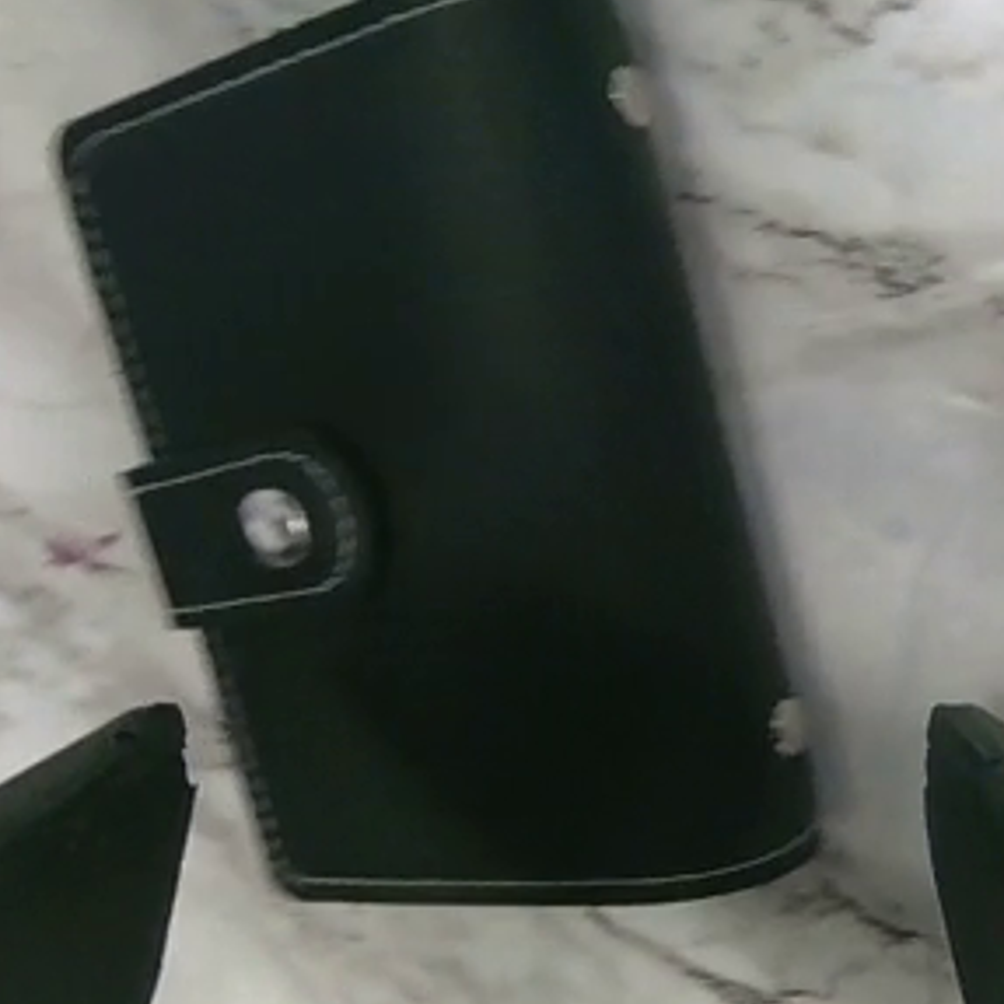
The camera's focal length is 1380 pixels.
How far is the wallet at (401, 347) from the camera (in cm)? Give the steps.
Physical size ≈ 10.3 cm
Opposite edges: (320, 18), (539, 901)
Size in the image = √((539 − 320)² + (901 − 18)²) = 910 px
Distance = focal length × physical size ÷ size in the image = 1380 × 10.3 ÷ 910 = 15.6 cm
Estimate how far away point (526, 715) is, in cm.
16.0
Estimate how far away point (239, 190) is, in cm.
15.6
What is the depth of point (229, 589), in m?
0.169
